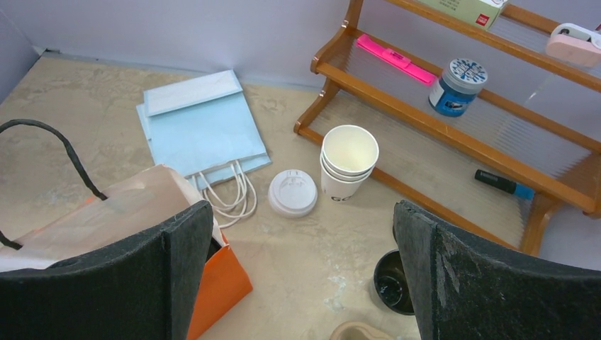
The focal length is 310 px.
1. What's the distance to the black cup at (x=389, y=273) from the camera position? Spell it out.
Forty-six centimetres
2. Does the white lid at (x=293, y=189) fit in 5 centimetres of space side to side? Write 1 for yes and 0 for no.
0
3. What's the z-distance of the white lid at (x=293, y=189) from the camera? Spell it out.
Fifty-six centimetres
